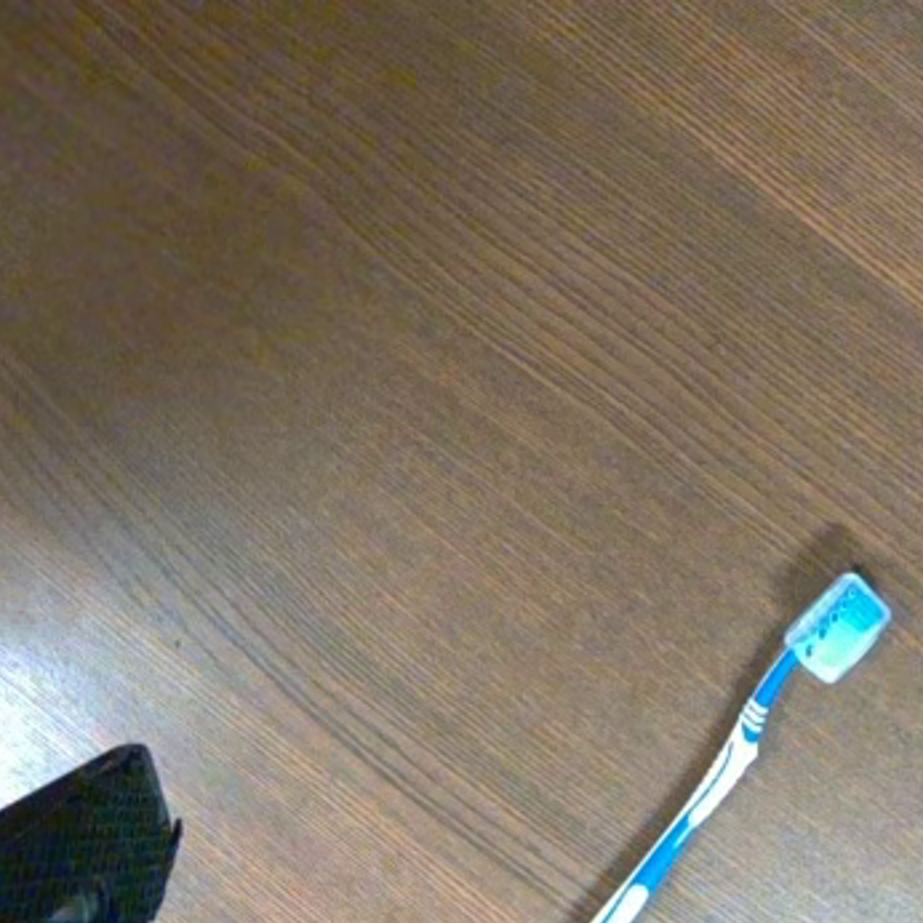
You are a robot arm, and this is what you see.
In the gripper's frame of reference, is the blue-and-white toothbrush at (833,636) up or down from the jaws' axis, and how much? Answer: Down: 11.6 centimetres.
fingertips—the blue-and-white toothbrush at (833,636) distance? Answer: 23.7 centimetres.
